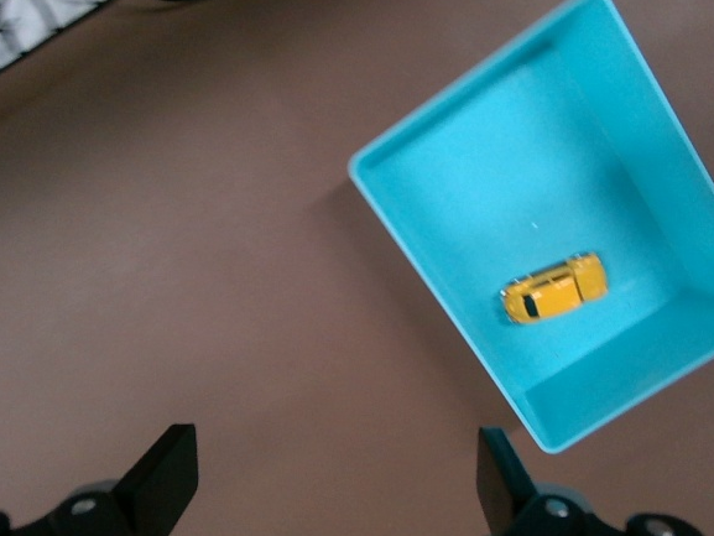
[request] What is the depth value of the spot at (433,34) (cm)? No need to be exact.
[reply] 46
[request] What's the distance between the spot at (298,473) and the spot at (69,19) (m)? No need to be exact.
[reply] 0.53
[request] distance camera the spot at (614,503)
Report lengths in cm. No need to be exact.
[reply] 55
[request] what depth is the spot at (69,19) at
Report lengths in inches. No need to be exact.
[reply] 19
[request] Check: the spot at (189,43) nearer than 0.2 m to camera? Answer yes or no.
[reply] no
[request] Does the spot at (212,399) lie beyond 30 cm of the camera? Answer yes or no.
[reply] yes
